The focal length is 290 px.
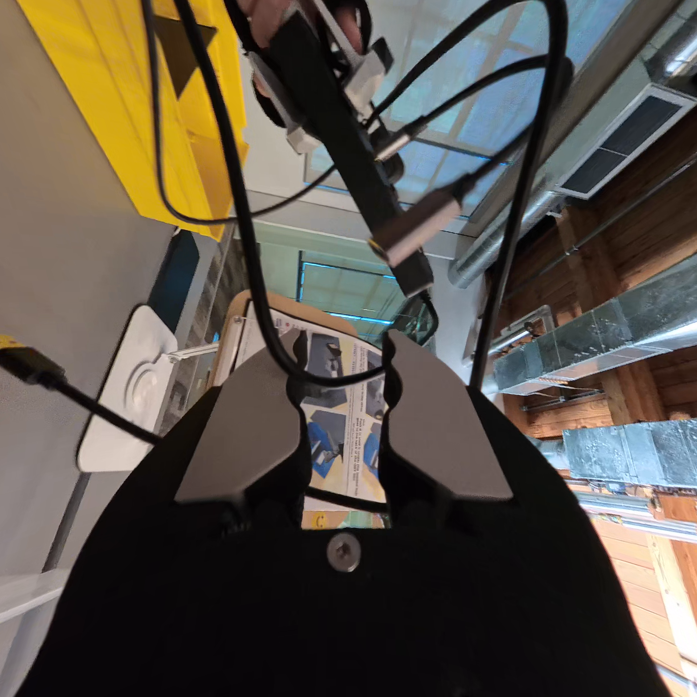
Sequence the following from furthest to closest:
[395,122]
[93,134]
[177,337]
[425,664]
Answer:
[395,122] → [177,337] → [93,134] → [425,664]

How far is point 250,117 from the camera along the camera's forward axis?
2646mm

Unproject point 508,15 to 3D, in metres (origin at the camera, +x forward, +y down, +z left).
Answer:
(2.020, -2.301, -1.107)

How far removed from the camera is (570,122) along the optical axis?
8.163ft

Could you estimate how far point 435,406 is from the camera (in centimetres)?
8.6

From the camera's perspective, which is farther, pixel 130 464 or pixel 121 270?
pixel 130 464

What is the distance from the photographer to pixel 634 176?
2.414 meters

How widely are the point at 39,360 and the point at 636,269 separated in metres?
3.326

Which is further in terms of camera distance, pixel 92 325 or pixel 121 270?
pixel 121 270

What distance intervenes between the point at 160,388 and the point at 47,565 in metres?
0.253

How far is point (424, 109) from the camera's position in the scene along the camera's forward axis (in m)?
2.579

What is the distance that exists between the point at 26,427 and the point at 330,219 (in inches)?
139.62

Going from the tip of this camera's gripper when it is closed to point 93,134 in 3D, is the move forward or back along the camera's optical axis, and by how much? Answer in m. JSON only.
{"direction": "forward", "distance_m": 0.152}

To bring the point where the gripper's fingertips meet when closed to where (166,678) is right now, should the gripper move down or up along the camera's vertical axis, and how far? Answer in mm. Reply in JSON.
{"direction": "down", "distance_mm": 50}

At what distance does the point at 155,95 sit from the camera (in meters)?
0.242

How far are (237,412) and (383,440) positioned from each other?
0.138 feet

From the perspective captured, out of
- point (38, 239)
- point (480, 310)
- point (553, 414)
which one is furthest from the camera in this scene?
point (480, 310)

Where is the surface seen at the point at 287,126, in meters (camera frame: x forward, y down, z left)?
(0.188, -0.143, 0.039)

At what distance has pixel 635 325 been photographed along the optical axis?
5.292ft

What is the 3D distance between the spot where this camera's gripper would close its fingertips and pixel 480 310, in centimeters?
379.7

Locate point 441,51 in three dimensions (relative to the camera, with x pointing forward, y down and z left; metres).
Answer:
(0.200, -0.203, -0.063)

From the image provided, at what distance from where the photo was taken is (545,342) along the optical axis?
2.198 meters

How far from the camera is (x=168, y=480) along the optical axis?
0.215ft

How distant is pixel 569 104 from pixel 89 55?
11.274ft

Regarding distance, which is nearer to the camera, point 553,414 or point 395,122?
point 395,122

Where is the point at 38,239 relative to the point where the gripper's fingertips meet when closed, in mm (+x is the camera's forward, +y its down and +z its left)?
(109, -88, 268)

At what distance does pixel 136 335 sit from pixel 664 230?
327.1cm
